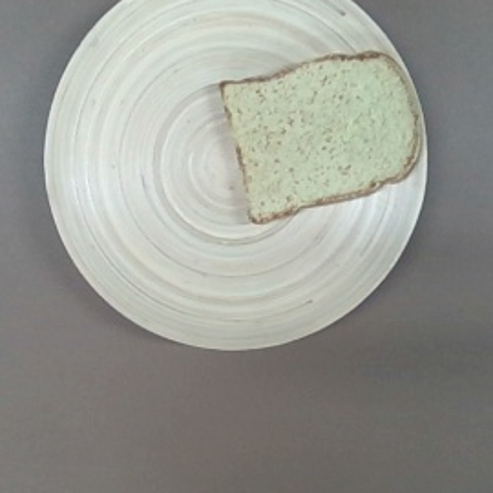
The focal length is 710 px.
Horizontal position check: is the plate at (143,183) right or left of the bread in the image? Left.
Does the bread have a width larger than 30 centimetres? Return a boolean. False
